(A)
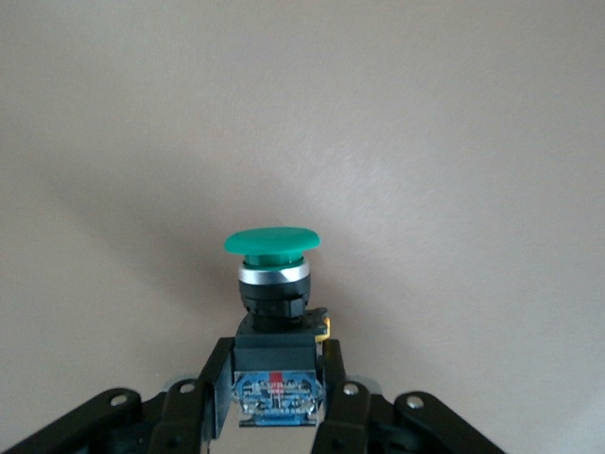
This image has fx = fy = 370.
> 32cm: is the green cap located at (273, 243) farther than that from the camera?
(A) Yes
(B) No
B
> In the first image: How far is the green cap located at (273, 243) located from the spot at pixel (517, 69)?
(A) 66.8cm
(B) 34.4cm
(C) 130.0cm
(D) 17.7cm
D
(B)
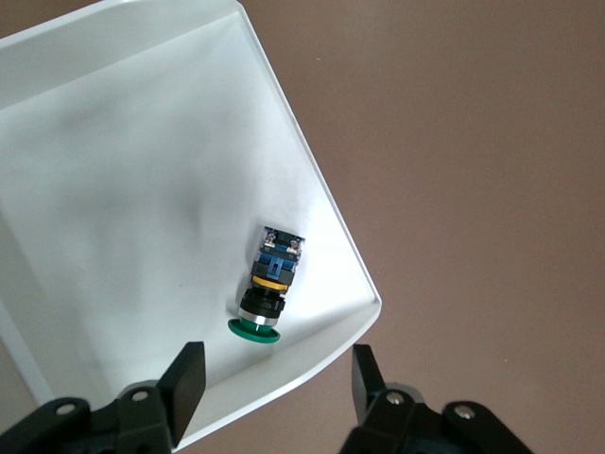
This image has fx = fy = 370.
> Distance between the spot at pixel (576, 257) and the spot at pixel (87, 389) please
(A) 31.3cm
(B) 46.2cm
B
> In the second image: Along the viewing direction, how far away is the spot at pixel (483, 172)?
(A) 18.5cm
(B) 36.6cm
B
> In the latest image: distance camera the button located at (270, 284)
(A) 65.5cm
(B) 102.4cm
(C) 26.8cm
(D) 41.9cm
C
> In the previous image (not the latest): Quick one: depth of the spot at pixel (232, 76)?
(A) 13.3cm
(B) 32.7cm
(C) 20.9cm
C
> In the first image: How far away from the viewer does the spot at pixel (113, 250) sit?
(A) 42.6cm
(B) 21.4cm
B
